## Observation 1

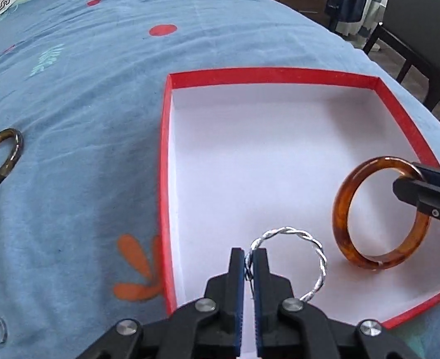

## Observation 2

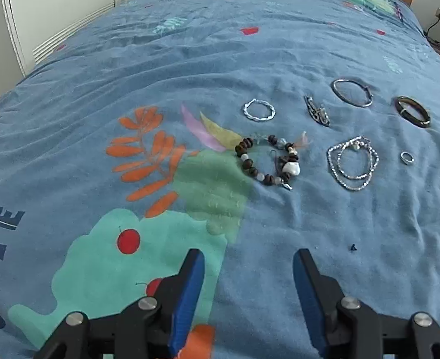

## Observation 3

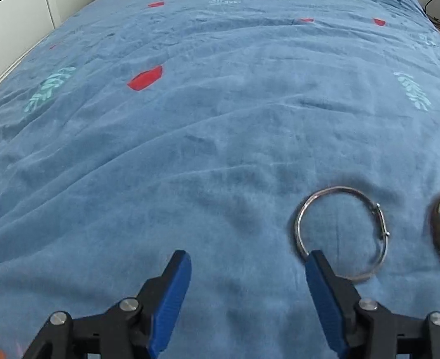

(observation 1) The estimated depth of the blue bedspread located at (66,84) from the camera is 259 millimeters.
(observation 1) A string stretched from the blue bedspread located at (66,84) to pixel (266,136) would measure 252 millimeters.
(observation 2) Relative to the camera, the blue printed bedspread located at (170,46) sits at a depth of 405 millimeters.
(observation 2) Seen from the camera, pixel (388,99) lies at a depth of 345 millimeters.
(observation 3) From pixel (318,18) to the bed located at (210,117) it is 369 millimeters.
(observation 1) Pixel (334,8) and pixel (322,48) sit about 1312 millimeters from each other.
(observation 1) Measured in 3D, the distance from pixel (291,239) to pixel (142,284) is 99 millimeters.
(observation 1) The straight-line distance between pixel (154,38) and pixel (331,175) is 303 millimeters.
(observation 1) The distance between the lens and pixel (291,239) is 158 millimeters.
